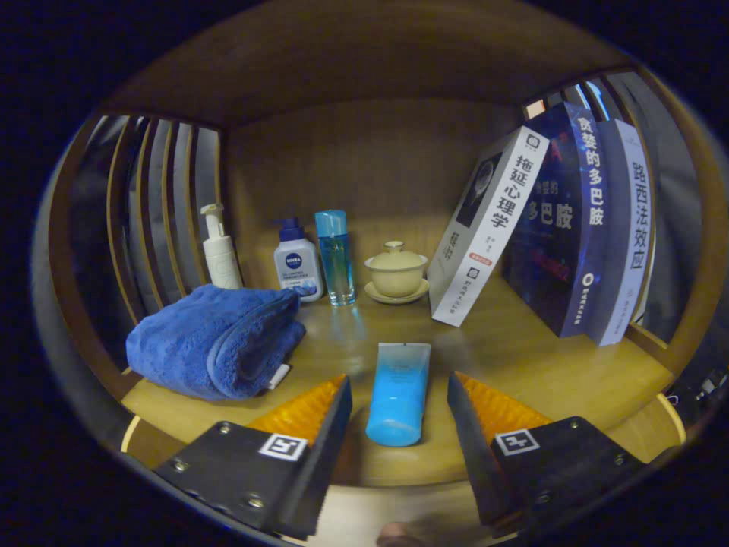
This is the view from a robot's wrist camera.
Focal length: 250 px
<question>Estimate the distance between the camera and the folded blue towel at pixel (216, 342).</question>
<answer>15.0 centimetres</answer>
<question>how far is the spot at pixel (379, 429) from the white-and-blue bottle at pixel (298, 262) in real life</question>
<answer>27.2 centimetres</answer>
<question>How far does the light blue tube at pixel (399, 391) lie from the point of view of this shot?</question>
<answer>12.8 centimetres</answer>
